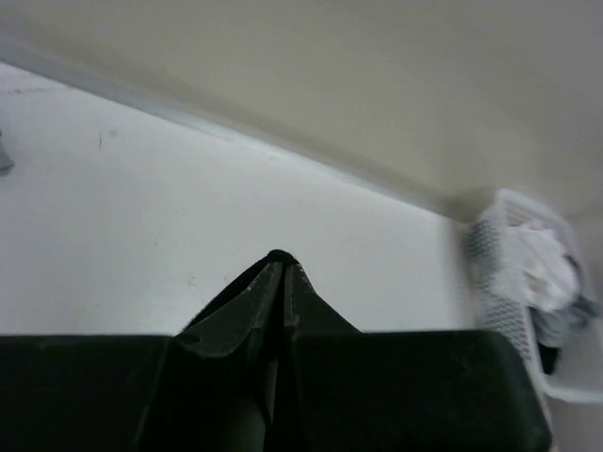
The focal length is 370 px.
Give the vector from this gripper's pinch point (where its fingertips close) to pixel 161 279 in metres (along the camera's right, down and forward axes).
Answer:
(-0.142, 0.036, 0.255)

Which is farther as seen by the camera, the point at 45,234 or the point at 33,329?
the point at 45,234

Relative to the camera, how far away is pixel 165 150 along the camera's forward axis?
45.9cm

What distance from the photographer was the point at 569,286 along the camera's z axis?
0.64 m

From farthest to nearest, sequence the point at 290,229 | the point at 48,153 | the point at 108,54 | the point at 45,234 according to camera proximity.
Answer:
1. the point at 290,229
2. the point at 108,54
3. the point at 48,153
4. the point at 45,234

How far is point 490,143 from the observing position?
531 millimetres

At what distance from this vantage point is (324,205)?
55.9cm

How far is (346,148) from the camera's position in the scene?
56.0 centimetres

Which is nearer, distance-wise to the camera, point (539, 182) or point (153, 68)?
point (153, 68)

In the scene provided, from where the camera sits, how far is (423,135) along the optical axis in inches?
20.57

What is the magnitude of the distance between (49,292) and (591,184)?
2.618ft

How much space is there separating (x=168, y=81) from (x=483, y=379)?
1.631ft

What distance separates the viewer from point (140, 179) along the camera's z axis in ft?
1.41

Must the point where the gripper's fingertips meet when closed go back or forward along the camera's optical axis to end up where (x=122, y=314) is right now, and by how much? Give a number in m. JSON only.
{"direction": "forward", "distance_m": 0.223}

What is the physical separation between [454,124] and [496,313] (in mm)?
337

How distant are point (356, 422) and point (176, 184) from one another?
17.85 inches

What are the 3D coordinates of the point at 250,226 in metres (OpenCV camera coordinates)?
(-0.058, -0.006, 0.483)

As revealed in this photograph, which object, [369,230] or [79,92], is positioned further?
[369,230]

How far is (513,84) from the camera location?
42.9 cm

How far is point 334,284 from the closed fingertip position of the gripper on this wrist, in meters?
0.38

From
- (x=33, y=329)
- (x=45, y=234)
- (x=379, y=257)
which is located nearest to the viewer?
(x=33, y=329)

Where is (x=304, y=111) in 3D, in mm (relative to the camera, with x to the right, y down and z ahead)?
(14, -160, 491)

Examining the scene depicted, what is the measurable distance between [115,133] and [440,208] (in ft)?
1.85

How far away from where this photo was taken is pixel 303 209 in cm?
53.7

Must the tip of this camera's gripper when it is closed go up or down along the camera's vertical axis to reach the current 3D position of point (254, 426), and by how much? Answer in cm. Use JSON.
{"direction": "down", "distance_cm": 2.1}

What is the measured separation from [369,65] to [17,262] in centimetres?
41.7

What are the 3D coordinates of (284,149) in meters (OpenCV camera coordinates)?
(-0.016, -0.124, 0.555)
